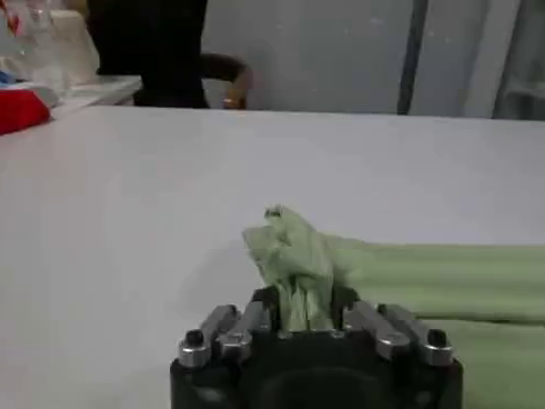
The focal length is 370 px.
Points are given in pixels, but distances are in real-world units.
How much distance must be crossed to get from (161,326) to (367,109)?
1.787 meters

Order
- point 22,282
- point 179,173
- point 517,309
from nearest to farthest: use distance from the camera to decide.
point 517,309 < point 22,282 < point 179,173

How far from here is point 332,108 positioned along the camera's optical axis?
1.841 m

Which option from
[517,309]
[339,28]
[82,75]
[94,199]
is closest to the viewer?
[517,309]

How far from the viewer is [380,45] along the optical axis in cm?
168.8

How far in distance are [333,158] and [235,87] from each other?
0.786 m

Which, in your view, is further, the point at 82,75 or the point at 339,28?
the point at 339,28

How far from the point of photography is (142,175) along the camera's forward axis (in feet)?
1.289

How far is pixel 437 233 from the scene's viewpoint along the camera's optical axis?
0.974 feet

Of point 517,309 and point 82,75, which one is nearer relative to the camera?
point 517,309

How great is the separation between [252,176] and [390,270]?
0.192m

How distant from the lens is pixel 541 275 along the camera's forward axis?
23.9 centimetres

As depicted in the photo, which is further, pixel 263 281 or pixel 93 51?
pixel 93 51

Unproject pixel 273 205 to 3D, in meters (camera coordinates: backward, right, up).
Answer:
(-0.338, 0.001, -0.001)

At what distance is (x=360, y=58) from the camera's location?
67.72 inches

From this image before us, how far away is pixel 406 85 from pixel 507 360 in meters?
1.770

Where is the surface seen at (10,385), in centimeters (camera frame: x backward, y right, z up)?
(-18.2, -12.9, -8.9)

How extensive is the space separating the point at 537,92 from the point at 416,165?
111.2cm

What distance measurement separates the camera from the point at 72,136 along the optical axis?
0.501 m

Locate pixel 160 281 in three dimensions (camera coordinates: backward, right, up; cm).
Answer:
(-24.8, -7.5, -5.2)

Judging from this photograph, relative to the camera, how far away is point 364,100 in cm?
180.8

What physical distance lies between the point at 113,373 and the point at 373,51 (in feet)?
5.910

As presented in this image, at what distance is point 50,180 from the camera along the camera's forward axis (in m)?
0.381
